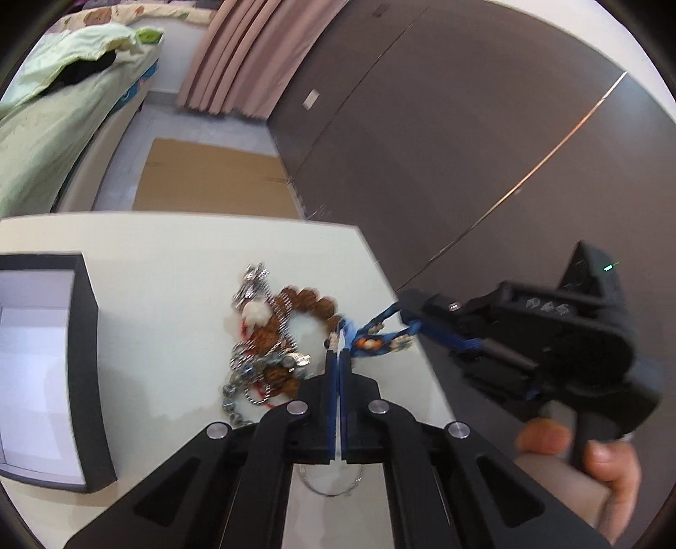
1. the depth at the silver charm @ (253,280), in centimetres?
Approximately 20.0 cm.
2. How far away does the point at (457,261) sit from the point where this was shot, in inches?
Approximately 23.2 in.
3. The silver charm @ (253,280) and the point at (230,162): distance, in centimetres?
Approximately 109.2 cm.
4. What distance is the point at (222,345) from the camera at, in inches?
Approximately 6.6 in.
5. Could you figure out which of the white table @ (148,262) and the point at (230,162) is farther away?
The point at (230,162).
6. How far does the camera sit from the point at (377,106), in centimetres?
Approximately 74.6 cm.
